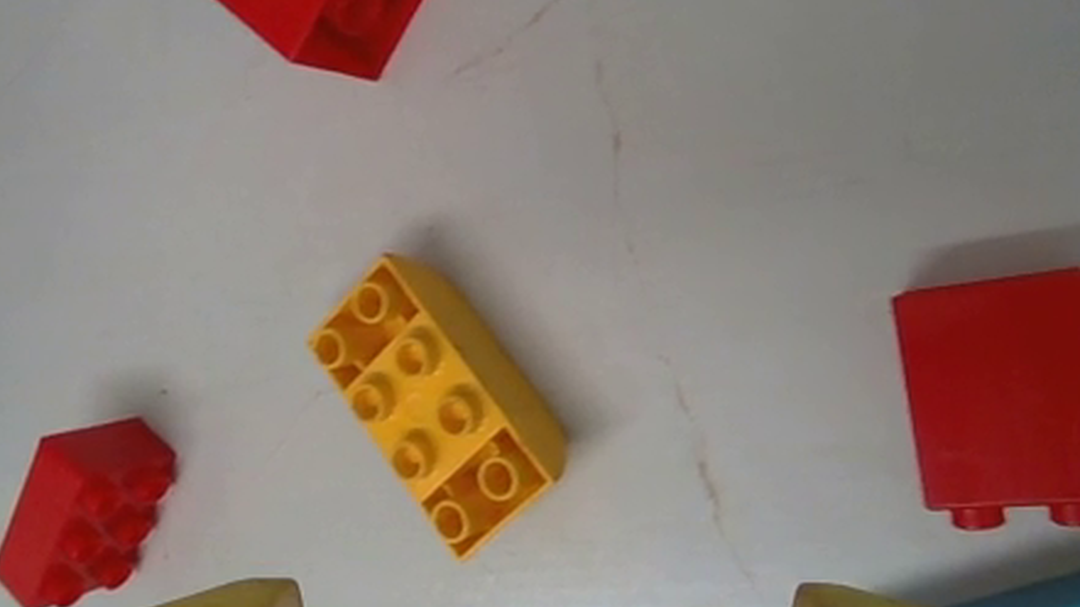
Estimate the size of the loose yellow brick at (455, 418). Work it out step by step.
Physical size: about 6.1 cm
Edge pixels: (356, 286), (522, 507)
Size in pixels = sqrt((522 - 356)^2 + (507 - 286)^2) = 276 px
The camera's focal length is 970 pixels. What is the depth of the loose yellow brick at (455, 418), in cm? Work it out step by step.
Depth = focal length * physical size / size in pixels = 970 * 6.1 / 276 = 21.4 cm
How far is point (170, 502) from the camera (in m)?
0.28
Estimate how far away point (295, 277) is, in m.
0.25
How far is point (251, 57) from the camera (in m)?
0.26
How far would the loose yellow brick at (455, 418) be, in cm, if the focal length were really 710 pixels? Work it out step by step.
Depth = focal length * physical size / size in pixels = 710 * 6.1 / 276 = 15.7 cm
